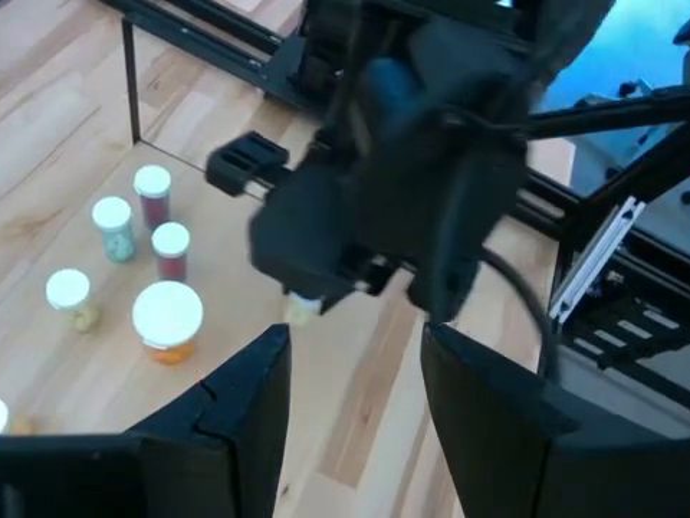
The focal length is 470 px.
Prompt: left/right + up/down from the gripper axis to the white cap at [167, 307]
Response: 109 millimetres left / 79 millimetres down

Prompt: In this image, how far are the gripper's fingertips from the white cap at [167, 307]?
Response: 231 millimetres

